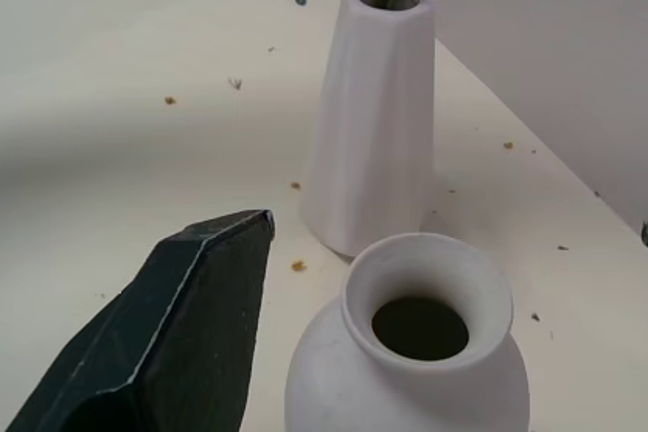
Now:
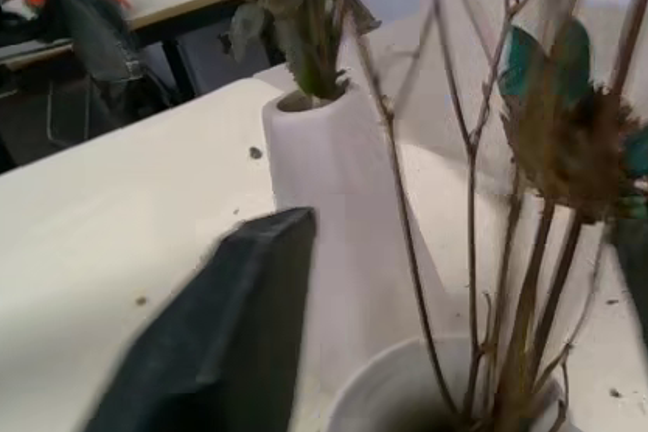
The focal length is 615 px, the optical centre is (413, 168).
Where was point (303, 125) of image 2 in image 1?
[375, 21]
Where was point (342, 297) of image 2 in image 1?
[353, 169]
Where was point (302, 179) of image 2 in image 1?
[356, 64]
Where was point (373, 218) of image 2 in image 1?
[402, 116]
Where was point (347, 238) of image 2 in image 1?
[375, 125]
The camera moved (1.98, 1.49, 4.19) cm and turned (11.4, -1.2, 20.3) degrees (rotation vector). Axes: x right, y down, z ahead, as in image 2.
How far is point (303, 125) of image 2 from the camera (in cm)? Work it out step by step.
Same point in image 1: (375, 21)
Lens distortion: small
Corrected for the turn = (375, 21) rotated by (-11.4, 1.2, -20.3) degrees = (362, 163)
Disparity in x = 362 − 303 = 59 px
Pixels from centre = 362 − 413 = -51 px
Depth = (focal length × move right − pixels from centre × move ahead) / disparity = (615 × 1.98 − (-51) × 4.19) / 59 = (1217.7 − (-213.69)) / 59 = 1431.39 / 59 = 24.3 cm
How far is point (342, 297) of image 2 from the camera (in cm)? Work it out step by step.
Same point in image 1: (353, 169)
Lens distortion: small
Corrected for the turn = (353, 169) rotated by (-11.4, 1.2, -20.3) degrees = (390, 310)
Disparity in x = 390 − 342 = 48 px
Pixels from centre = 390 − 413 = -23 px
Depth = (focal length × move right − pixels from centre × move ahead) / disparity = (615 × 1.98 − (-23) × 4.19) / 48 = (1217.7 − (-96.37)) / 48 = 1314.07 / 48 = 27.4 cm
